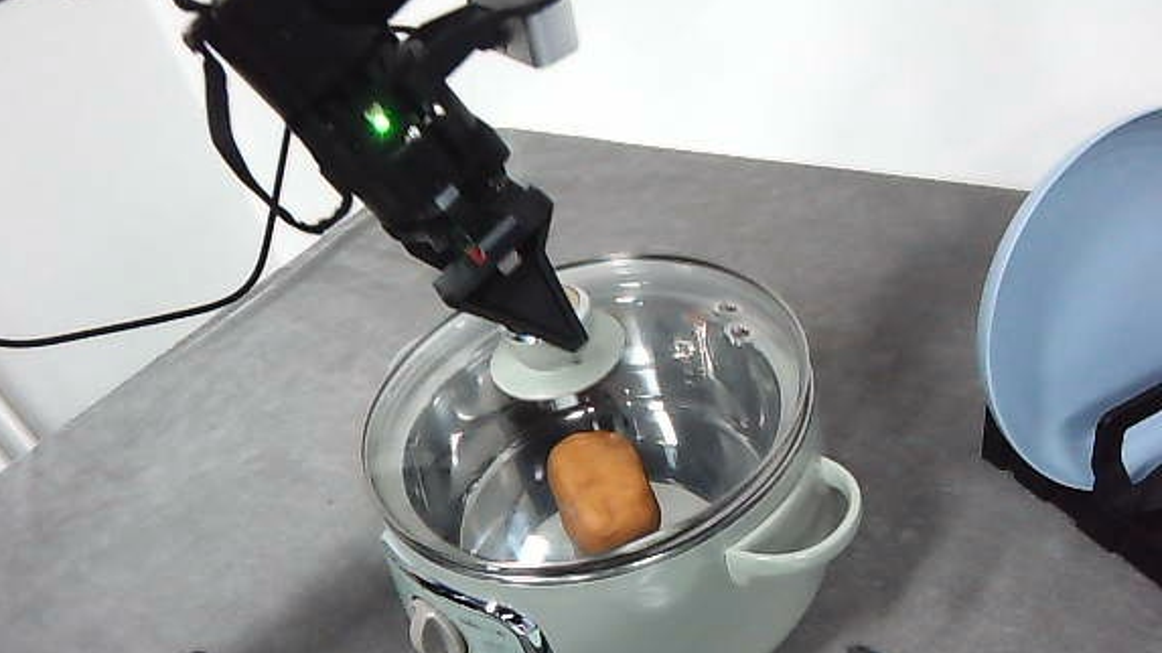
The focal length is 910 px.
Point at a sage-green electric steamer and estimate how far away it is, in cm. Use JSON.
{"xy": [690, 366], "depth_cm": 53.2}
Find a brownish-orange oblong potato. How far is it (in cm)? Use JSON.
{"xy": [601, 487], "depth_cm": 49.3}
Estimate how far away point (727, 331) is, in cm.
50.7
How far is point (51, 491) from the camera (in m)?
0.794
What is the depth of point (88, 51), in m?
1.331
